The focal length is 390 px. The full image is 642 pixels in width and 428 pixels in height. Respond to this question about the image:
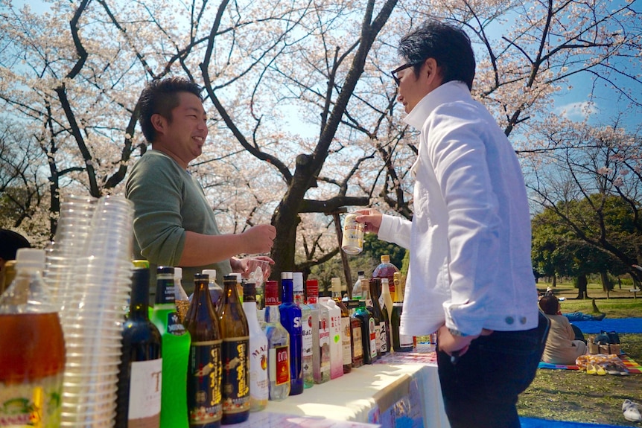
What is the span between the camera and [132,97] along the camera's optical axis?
10352 mm

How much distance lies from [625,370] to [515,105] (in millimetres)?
5723

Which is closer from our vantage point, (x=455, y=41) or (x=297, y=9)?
(x=455, y=41)

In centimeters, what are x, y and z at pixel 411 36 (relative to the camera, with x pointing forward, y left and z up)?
(145, -33, 65)

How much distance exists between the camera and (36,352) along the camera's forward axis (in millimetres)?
598

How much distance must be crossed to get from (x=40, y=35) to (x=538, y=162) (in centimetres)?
1418

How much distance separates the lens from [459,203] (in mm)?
1049

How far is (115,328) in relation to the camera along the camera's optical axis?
0.69 meters

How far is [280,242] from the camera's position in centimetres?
570

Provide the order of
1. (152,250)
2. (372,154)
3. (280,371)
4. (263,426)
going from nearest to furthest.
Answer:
(263,426)
(280,371)
(152,250)
(372,154)

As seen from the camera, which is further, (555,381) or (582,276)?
(582,276)

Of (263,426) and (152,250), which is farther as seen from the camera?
(152,250)

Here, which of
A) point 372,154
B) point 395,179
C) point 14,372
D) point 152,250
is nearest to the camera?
point 14,372

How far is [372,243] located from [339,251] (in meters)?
11.8

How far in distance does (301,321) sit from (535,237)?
20.8 meters

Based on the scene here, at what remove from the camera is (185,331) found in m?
0.90

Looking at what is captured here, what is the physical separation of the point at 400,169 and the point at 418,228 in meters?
10.9

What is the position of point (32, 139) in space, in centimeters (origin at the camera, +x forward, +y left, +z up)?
(1200, 878, 227)

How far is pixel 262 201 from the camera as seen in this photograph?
48.9ft

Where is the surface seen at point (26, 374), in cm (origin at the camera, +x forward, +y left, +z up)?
(59, 44, -24)

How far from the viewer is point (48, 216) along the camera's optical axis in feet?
42.5

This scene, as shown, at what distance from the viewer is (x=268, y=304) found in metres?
1.29

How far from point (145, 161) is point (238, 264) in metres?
0.73
